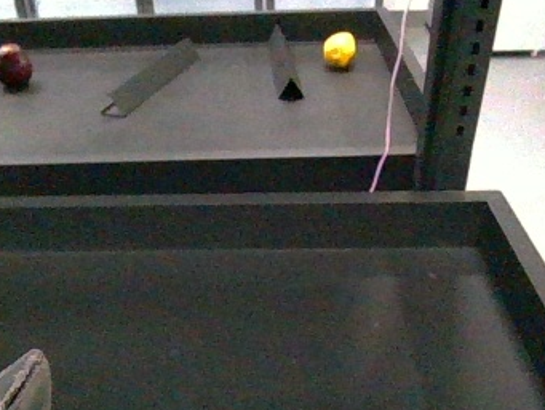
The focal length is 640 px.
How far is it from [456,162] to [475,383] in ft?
0.961

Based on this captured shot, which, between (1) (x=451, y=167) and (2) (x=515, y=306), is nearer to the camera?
(2) (x=515, y=306)

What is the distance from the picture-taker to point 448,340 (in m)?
0.686

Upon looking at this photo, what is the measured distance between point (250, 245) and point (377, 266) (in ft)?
0.540

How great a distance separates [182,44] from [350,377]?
3.323 ft

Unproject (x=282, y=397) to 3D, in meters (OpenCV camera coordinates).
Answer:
(0.009, 0.188, 0.612)

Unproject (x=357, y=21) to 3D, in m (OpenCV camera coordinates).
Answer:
(0.199, -0.429, 1.521)

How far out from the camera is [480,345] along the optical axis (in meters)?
0.679

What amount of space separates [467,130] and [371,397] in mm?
354

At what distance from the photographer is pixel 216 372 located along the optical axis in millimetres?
642

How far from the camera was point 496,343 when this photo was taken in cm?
68.1

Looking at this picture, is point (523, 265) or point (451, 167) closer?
point (523, 265)

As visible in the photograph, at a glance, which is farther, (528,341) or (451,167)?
(451,167)

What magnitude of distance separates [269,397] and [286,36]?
3.560 ft

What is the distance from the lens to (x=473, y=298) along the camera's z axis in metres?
0.744

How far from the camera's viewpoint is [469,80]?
0.746m

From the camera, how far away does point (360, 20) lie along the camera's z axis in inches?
59.82

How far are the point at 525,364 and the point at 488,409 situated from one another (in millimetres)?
82

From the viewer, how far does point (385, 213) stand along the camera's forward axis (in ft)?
2.634

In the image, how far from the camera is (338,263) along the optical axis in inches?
31.56

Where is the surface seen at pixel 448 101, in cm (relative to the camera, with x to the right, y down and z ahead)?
(20.8, -12.1, 76.3)
